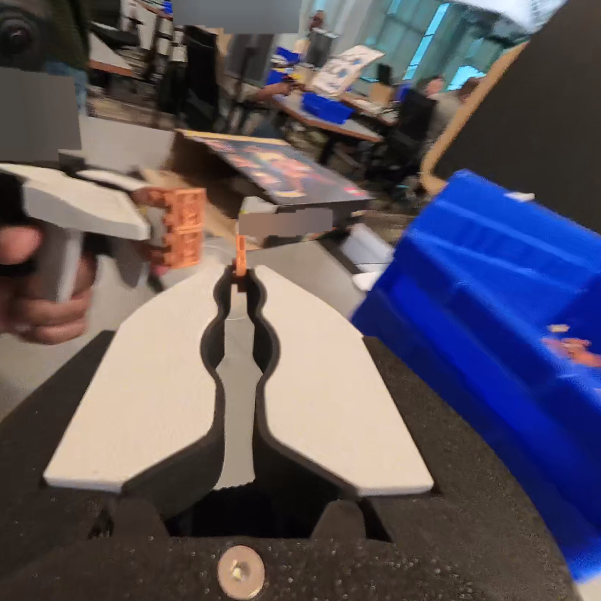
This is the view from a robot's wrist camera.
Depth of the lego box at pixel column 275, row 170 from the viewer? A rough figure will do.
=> 670 millimetres
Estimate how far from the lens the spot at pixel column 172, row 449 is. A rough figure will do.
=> 66 millimetres
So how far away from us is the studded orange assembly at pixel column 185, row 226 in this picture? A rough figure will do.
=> 158 millimetres
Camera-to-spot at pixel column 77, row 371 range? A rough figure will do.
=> 77 millimetres
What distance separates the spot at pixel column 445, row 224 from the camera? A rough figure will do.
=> 325 millimetres
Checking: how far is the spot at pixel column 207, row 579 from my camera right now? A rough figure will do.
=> 49 millimetres
